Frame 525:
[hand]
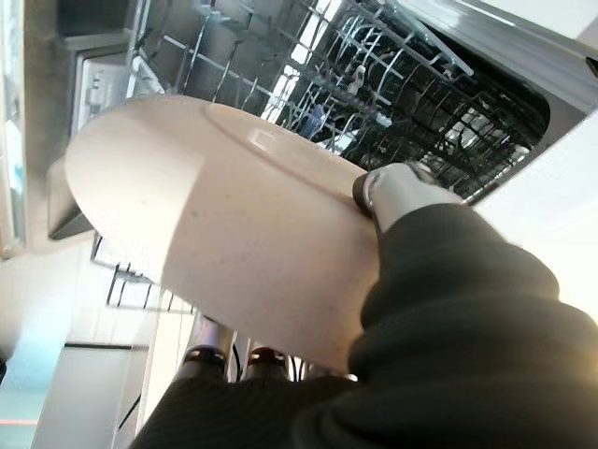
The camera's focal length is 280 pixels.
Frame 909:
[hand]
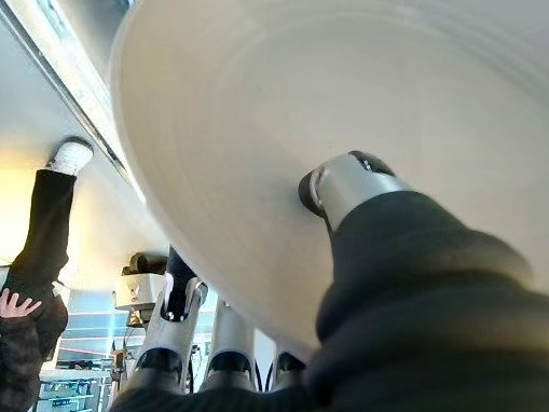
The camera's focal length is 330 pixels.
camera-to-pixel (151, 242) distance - 171.4cm.
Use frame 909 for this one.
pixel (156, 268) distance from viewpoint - 186.5cm.
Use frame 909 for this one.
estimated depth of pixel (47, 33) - 22.6cm.
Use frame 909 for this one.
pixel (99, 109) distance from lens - 28.9cm.
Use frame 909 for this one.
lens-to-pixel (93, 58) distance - 25.3cm.
